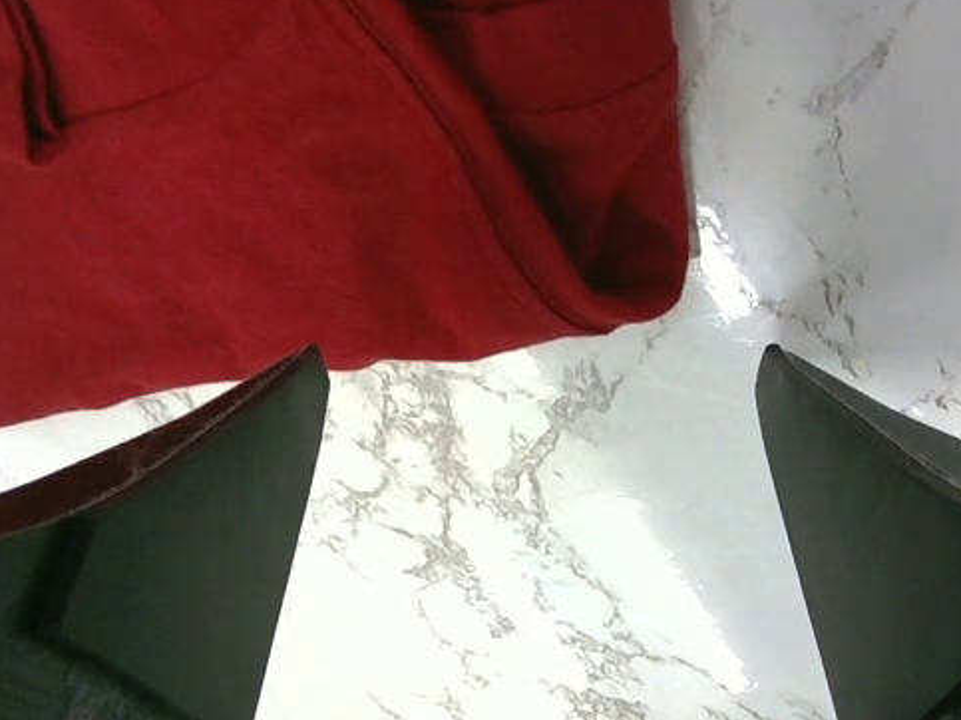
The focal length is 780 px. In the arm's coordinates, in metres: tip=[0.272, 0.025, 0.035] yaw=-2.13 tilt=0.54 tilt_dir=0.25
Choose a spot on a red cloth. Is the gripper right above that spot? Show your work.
Red cloth: at (295, 62)
Spot straight below the gripper: (564, 335)
Error right in the picture ~ -0.061 m
Error up in the picture ~ 0.050 m
Picture right, in the arm's axes = (cos(yaw), sin(yaw)) = (cos(-2.13), sin(-2.13)) = (-0.531, -0.848)
Picture up, in the arm's axes = (-sin(yaw), cos(yaw)) = (0.848, -0.531)
Move = error right * picture right + error up * picture up = -0.061 * (-0.531, -0.848) + 0.050 * (0.848, -0.531) = (0.075, 0.025) m
New position = tip + move = (0.272, 0.025) + (0.075, 0.025) = (0.347, 0.050) m
Length of the move = sqrt(0.075**2 + 0.025**2) = 0.079 m
Lined up (within 0.02 m)? 0.079 >= 0.02, so no
